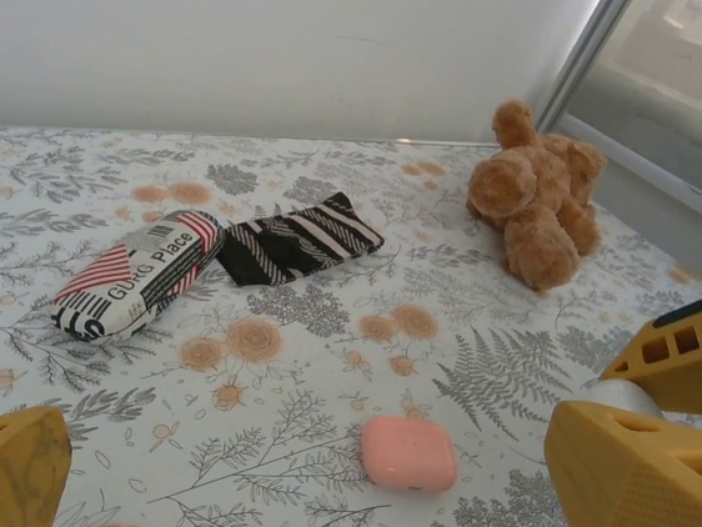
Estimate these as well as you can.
Would turning the camera right reduce the error in centring the striped pouch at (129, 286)?
a. no b. yes
a
Knock the black striped sock at (272, 251) into the striped pouch: which way does the striped pouch go on camera, right or left?
a. left b. right
a
To crop this photo so the black striped sock at (272, 251) is cut out but the brown teddy bear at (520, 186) stays in, which side should be trimmed: right or left?
a. right b. left
b
If the wrist turned the camera toward the brown teddy bear, would it be turning left or right?
a. left b. right
b
